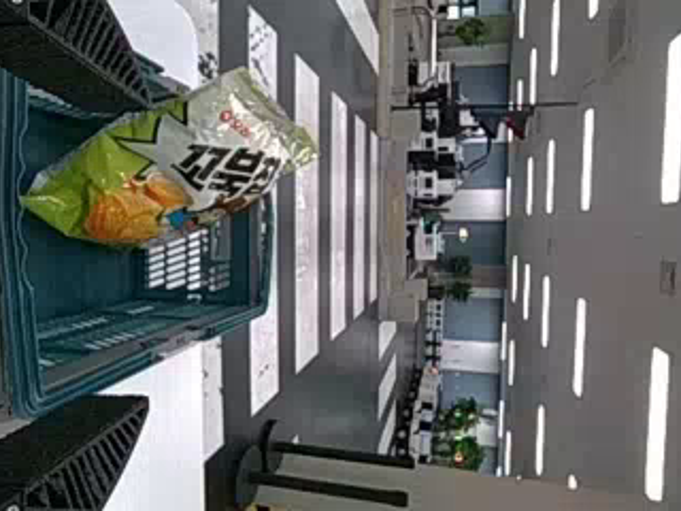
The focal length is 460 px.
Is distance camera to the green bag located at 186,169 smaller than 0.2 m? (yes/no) No.
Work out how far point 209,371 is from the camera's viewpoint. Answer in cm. 212.8 cm.
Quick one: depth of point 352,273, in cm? 496.6 cm.
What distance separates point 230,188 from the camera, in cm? 40.3 cm.
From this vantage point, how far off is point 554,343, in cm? 749.1 cm.
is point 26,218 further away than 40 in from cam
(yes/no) No.
